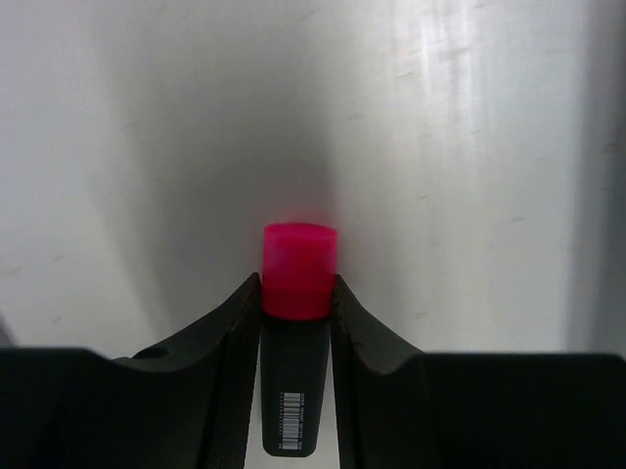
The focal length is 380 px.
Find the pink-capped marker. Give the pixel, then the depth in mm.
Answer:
[299,274], 127 mm

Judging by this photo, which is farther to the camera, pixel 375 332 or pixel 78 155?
pixel 78 155

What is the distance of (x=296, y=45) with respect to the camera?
0.384 feet

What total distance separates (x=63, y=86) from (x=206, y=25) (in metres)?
0.054

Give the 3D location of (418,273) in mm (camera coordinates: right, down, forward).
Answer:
(40, 13, 146)

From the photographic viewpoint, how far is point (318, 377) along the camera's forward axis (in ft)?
0.473

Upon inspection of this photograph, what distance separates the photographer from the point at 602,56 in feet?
0.371

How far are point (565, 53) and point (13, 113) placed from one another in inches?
7.11

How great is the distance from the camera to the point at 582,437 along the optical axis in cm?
2.9

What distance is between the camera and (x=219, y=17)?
0.378 ft

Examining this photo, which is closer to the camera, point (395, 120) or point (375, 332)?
point (375, 332)

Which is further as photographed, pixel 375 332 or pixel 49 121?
pixel 49 121

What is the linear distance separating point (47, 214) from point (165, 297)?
55mm

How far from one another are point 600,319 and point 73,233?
0.209 metres

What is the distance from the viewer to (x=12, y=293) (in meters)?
0.162

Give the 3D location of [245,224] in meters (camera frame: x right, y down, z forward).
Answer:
(-0.025, -0.006, 0.142)

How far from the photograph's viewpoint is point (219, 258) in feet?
0.488

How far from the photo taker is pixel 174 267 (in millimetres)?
151
